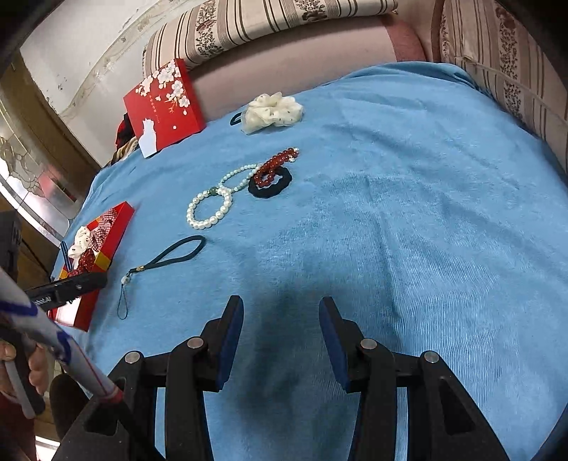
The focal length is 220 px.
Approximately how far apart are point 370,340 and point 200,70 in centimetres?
68.4

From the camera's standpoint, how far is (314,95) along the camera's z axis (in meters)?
0.36

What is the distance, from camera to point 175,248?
0.791ft

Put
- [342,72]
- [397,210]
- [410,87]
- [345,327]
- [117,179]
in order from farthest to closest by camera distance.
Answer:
[117,179] > [342,72] > [410,87] > [397,210] > [345,327]

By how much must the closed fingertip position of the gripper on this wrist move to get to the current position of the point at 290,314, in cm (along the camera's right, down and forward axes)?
(0.6, 1.4, 1.9)

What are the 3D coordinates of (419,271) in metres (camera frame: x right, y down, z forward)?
(0.095, 0.019, 0.126)

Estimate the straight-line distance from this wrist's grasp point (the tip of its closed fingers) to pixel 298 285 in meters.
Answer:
0.03

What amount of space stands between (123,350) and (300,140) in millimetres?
348

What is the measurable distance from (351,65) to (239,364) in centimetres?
60.9

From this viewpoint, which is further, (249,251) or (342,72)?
(342,72)

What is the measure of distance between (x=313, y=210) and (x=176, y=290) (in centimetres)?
15.8

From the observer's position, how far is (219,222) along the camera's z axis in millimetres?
237

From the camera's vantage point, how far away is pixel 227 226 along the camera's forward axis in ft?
0.75

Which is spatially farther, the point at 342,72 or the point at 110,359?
the point at 342,72

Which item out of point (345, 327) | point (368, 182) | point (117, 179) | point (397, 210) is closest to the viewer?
point (345, 327)

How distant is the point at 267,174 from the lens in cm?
25.5

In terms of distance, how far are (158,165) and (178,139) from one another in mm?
122

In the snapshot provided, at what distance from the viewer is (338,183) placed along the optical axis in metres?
0.20

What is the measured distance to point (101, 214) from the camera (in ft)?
1.48

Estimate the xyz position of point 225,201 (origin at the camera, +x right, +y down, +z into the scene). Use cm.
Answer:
(-6.5, -4.9, 24.8)

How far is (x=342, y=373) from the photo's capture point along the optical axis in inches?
2.65

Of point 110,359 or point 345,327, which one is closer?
point 345,327

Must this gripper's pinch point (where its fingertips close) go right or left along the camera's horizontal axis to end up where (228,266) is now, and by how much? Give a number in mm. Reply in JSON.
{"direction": "left", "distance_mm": 49}

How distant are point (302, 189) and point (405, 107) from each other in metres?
0.22

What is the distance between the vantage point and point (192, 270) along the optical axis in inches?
8.27

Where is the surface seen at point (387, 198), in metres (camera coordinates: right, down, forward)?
(0.093, -0.039, 0.170)

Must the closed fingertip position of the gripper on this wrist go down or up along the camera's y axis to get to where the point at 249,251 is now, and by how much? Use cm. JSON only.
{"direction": "up", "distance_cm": 2.9}
